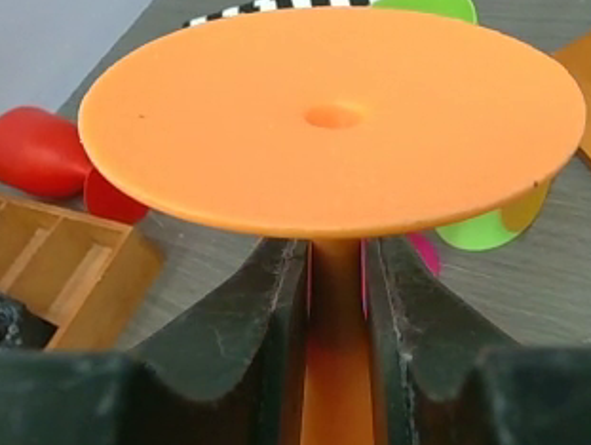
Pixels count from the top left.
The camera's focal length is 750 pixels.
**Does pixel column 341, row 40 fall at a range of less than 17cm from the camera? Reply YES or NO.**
YES

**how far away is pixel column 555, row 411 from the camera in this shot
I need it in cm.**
It's 3.3cm away.

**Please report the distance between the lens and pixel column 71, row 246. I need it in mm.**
Pixel column 71, row 246 sits about 656mm away.

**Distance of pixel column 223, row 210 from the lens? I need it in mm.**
Somewhere near 93mm.

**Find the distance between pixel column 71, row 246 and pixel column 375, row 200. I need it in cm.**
About 59.7cm apart.

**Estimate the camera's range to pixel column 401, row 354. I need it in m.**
0.081m.

